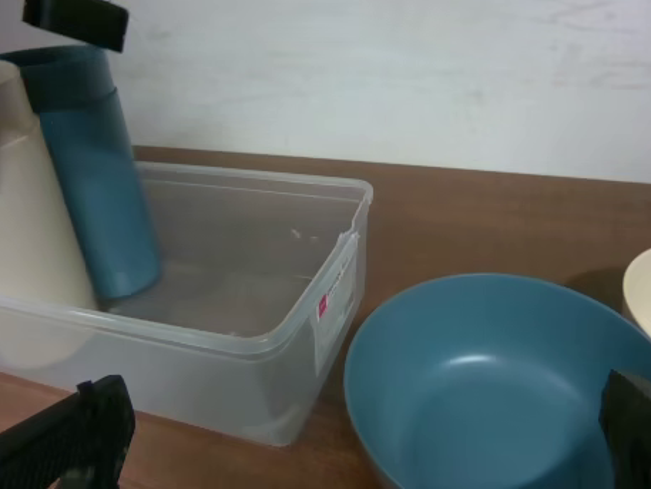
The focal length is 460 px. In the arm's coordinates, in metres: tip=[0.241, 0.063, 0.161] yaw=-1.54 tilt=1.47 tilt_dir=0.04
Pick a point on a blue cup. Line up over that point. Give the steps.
Blue cup: pixel (71, 91)
Going straight down, the gripper lands: below the picture
Gap right in the picture: about -0.195 m
Gap up in the picture: about 0.250 m
Picture right, in the arm's axes = (cos(yaw), sin(yaw)) = (cos(-1.54), sin(-1.54)) = (0.031, -1.000)
Picture up, in the arm's axes = (-sin(yaw), cos(yaw)) = (1.000, 0.031)
Move = gap right * picture right + gap up * picture up = -0.195 * (0.031, -1.000) + 0.250 * (1.000, 0.031) = (0.244, 0.203) m
Goal = tip + move = (0.241, 0.063) + (0.244, 0.203) = (0.485, 0.266) m
Length of the move = sqrt(0.244^2 + 0.203^2) = 0.317 m
Already lined up (within 0.02 m)? 0.317 >= 0.02, so no
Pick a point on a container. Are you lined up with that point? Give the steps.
Container: pixel (221, 344)
Going straight down, the gripper lands: below the picture
Gap right in the picture: about -0.070 m
Gap up in the picture: about 0.100 m
Picture right, in the arm's axes = (cos(yaw), sin(yaw)) = (cos(-1.54), sin(-1.54)) = (0.031, -1.000)
Picture up, in the arm's axes = (-sin(yaw), cos(yaw)) = (1.000, 0.031)
Move = gap right * picture right + gap up * picture up = -0.070 * (0.031, -1.000) + 0.100 * (1.000, 0.031) = (0.098, 0.073) m
Goal = tip + move = (0.241, 0.063) + (0.098, 0.073) = (0.339, 0.136) m
Length of the move = sqrt(0.098^2 + 0.073^2) = 0.122 m
Lined up (within 0.02 m)? 0.122 >= 0.02, so no
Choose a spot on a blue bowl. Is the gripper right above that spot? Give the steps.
Blue bowl: pixel (483, 355)
Going straight down, the gripper lands: below the picture
Gap right in the picture: about 0.077 m
Gap up in the picture: about 0.162 m
Picture right, in the arm's axes = (cos(yaw), sin(yaw)) = (cos(-1.54), sin(-1.54)) = (0.031, -1.000)
Picture up, in the arm's axes = (-sin(yaw), cos(yaw)) = (1.000, 0.031)
Move = gap right * picture right + gap up * picture up = 0.077 * (0.031, -1.000) + 0.162 * (1.000, 0.031) = (0.164, -0.072) m
Goal = tip + move = (0.241, 0.063) + (0.164, -0.072) = (0.405, -0.009) m
Length of the move = sqrt(0.164^2 + (-0.072)^2) = 0.179 m
Lined up (within 0.02 m)? 0.179 >= 0.02, so no
